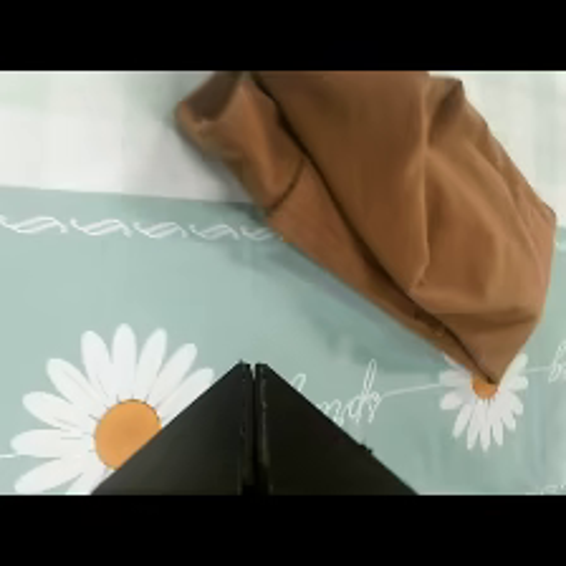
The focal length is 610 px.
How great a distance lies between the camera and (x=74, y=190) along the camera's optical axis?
313 mm

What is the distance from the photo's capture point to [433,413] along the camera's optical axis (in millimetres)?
462

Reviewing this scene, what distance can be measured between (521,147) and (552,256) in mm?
101

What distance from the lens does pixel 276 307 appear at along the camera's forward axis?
0.382 meters

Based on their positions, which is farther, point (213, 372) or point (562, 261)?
point (562, 261)

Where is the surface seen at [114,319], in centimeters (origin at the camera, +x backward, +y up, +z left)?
(-32.2, -1.4, 7.9)

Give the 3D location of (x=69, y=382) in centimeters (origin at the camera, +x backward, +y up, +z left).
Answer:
(-30.7, -4.6, 9.8)

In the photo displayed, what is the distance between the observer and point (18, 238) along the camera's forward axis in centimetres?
29.6

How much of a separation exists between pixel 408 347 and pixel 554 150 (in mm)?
266

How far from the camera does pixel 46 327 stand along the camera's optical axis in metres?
0.302

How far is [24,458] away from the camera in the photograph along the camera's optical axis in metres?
0.293

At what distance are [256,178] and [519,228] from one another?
0.235 meters

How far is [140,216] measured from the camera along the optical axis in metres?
0.333

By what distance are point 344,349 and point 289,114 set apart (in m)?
0.159

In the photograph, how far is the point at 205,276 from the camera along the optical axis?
0.354m

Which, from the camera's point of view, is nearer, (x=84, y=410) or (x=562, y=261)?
(x=84, y=410)

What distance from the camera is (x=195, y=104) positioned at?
34.3 cm

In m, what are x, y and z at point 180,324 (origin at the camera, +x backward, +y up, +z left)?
(-0.344, -0.018, 0.047)

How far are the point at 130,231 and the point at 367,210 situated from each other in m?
0.143

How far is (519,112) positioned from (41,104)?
41.4cm

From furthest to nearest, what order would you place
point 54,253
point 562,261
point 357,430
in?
point 562,261 > point 357,430 > point 54,253

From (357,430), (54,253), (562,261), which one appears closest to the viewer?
(54,253)
